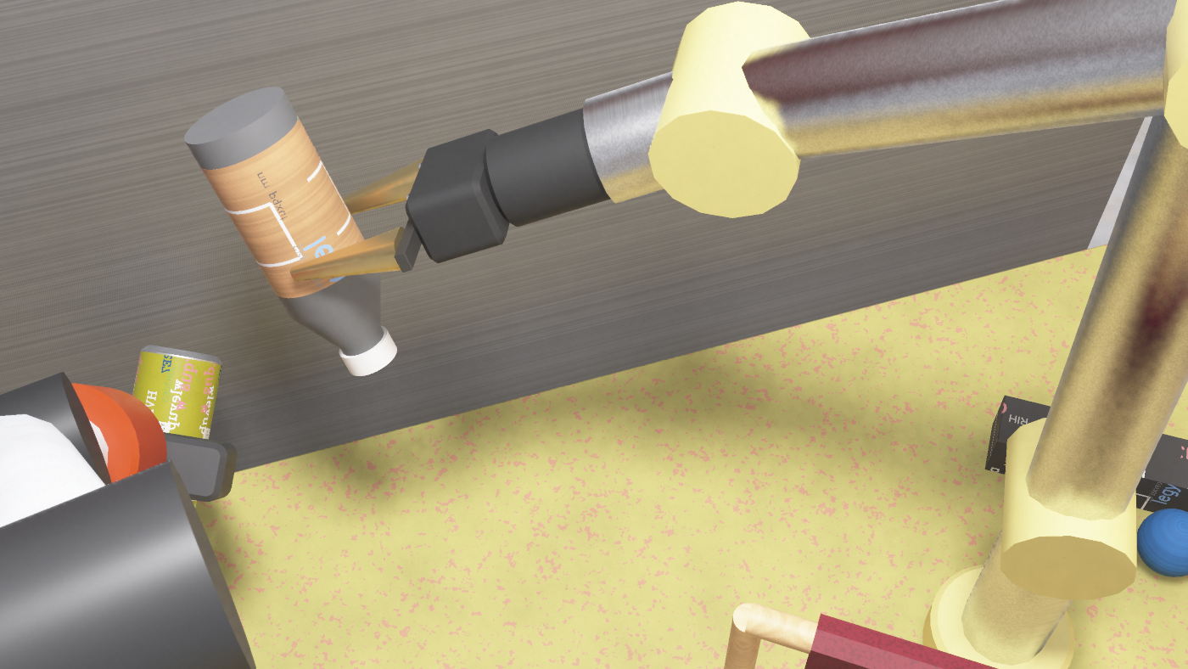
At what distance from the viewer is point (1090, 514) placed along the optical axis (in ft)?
2.35

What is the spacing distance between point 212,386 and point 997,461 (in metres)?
0.56

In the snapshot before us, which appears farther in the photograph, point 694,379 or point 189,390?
point 694,379

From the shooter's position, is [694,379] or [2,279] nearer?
[2,279]

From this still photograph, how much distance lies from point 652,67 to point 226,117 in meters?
0.30

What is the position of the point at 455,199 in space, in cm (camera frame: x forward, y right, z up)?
(66.8, -6.9, 6.7)

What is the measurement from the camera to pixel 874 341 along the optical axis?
3.525 ft

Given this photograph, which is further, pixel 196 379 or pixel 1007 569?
pixel 196 379

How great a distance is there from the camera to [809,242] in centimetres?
108.9

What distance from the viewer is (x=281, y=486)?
1000 millimetres

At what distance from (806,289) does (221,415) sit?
487 millimetres

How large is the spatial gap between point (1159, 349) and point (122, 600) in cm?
46.8

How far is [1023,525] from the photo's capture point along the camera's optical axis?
73.6 cm

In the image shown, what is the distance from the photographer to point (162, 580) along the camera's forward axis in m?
0.31

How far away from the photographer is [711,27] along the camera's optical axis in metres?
0.66

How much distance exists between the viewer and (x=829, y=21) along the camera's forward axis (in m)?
0.90

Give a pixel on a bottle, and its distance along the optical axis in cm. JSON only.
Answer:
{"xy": [291, 219], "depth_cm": 69.2}

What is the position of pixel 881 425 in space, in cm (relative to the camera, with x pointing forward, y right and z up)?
(102.7, 21.9, -6.9)
